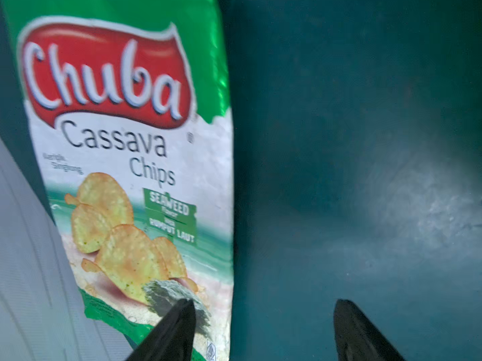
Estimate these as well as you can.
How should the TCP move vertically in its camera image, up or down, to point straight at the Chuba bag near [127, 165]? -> up
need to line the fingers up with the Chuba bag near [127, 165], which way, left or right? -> left
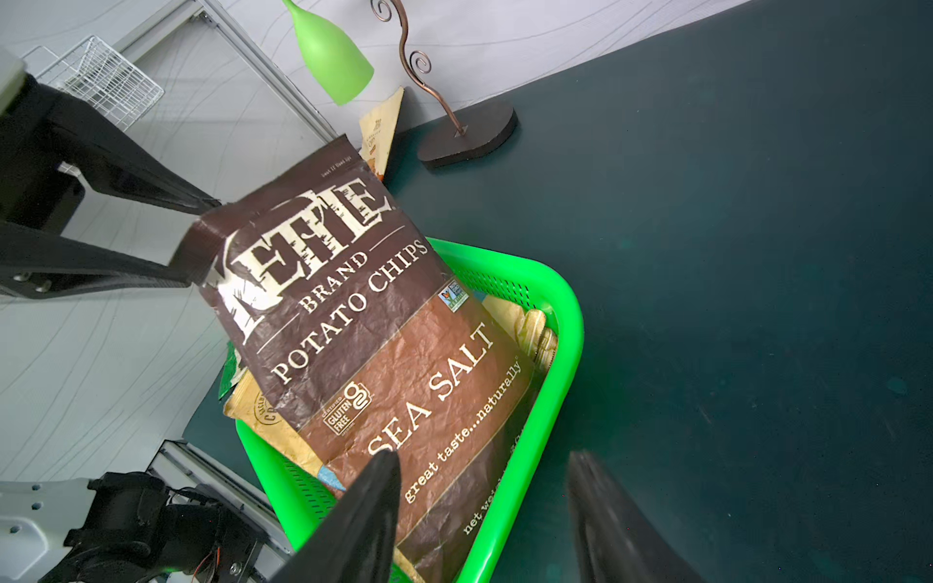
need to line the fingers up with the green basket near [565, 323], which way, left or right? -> right
